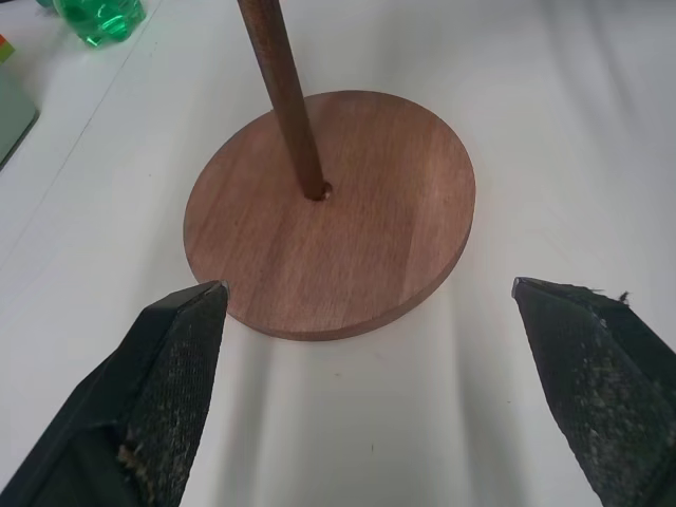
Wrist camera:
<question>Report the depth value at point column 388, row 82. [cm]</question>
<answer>around 24.8 centimeters</answer>
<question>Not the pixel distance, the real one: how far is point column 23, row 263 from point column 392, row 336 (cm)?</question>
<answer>around 21.2 centimeters</answer>
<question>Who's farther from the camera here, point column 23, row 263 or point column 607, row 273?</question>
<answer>point column 23, row 263</answer>
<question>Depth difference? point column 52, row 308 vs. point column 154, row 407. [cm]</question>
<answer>around 14.7 centimeters</answer>
